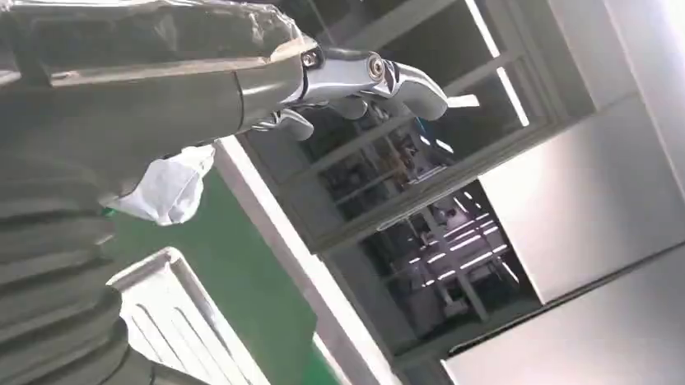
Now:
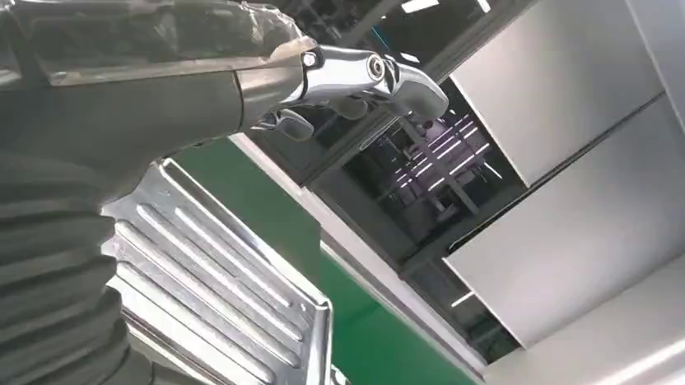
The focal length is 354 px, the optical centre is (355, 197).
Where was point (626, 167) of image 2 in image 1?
[652, 305]
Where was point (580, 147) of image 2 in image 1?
[603, 274]
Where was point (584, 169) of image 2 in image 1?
[605, 298]
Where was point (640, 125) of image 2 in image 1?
[670, 264]
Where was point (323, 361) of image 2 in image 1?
out of view
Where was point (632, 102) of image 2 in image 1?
[663, 239]
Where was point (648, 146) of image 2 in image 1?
[678, 289]
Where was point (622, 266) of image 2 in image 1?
out of view
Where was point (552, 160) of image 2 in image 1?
[573, 280]
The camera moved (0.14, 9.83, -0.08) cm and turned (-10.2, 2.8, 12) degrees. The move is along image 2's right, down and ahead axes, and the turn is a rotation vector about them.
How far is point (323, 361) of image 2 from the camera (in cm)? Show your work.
Match in image 1: out of view, so can't triangulate
Depth ≈ 46.7 cm
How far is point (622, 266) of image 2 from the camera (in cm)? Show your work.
Match in image 1: out of view, so can't triangulate
Depth ≈ 277.8 cm
